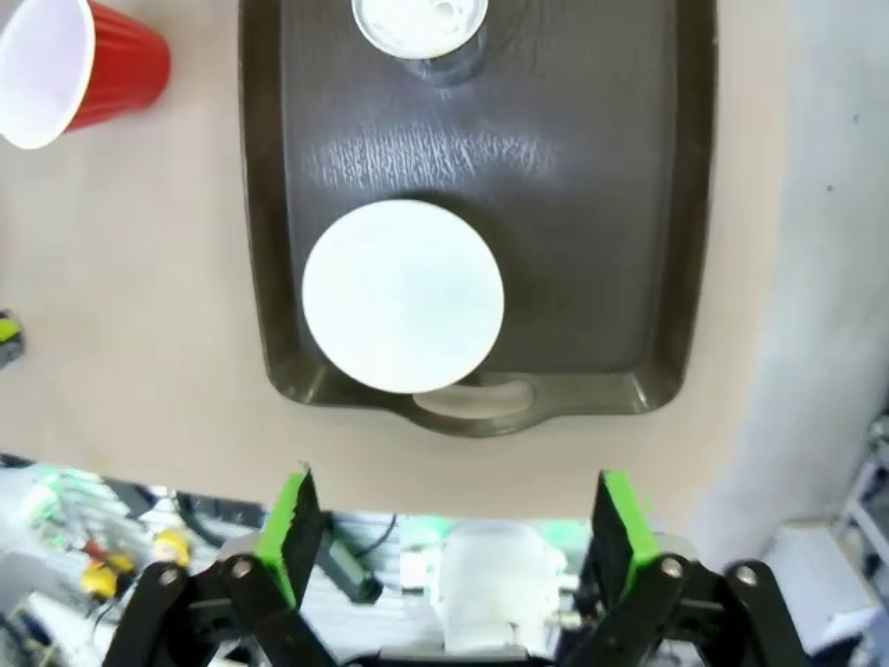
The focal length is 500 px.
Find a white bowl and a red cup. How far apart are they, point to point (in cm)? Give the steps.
White bowl: at (403, 285), depth ≈ 27.4 cm
Red cup: at (81, 66), depth ≈ 18.6 cm
Difference in the image plane ≈ 20.8 cm
Depth difference = 27.4 - 18.6 = 8.8 cm
Straight-line distance = √(difference in the image plane² + depth difference²) = √(20.8² + 8.8²) = 22.6 cm
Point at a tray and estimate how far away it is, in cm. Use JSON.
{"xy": [572, 149], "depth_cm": 29.0}
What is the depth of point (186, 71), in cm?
27.8
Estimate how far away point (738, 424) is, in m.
0.36
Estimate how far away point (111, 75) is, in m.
0.20
